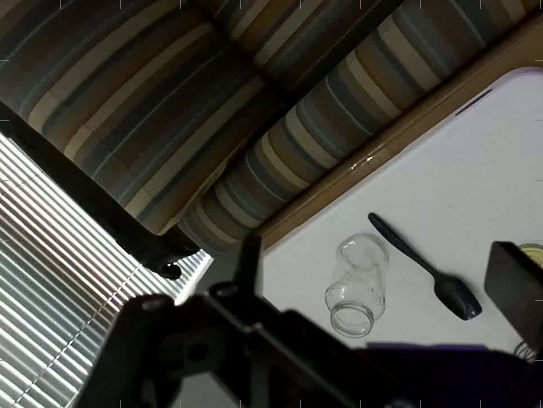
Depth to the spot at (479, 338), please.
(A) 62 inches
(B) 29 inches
(B) 29 inches
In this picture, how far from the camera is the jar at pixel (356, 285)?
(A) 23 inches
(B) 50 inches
(A) 23 inches
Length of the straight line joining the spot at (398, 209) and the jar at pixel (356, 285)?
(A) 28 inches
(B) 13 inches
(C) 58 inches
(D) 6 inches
(D) 6 inches
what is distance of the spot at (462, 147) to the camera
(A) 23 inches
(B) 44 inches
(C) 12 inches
(A) 23 inches
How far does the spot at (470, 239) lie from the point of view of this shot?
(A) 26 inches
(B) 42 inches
(A) 26 inches
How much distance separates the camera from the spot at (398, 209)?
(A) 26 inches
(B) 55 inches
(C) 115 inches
(A) 26 inches
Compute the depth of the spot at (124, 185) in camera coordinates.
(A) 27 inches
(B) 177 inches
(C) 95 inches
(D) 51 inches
(A) 27 inches
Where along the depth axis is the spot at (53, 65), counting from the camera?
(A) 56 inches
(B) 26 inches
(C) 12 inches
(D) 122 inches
(B) 26 inches
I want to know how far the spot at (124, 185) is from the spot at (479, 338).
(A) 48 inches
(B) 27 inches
(B) 27 inches
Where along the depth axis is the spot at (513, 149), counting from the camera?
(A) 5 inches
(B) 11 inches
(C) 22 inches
(C) 22 inches
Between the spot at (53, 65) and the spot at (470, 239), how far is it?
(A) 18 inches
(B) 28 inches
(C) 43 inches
(B) 28 inches
